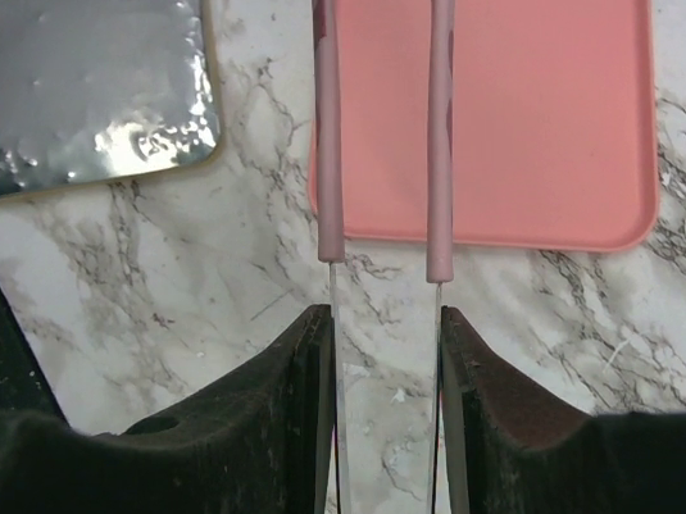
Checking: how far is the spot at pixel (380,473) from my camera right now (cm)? around 32.9 centimeters
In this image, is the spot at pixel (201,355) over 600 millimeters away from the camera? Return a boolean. false
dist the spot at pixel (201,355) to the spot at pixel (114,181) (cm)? around 12.8 centimeters
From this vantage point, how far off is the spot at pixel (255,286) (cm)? around 35.7 centimeters
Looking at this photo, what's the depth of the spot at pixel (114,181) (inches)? around 14.9 inches
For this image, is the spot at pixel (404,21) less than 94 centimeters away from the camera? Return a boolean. true
